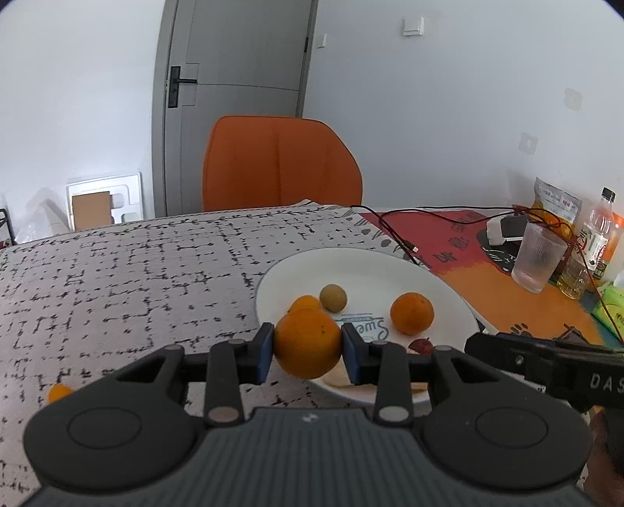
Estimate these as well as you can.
**Question:** Okay, the spot at [468, 249] versus the spot at [314, 37]: which one's closer to the camera?
**Answer:** The spot at [468, 249].

**Question:** What's the distance from my viewpoint to the spot at [380, 32]?
**Answer:** 93.8 centimeters.

**Question:** Tell me if the spot at [269, 394] is beyond 10 centimeters from the camera. True or false?
**Answer:** True.

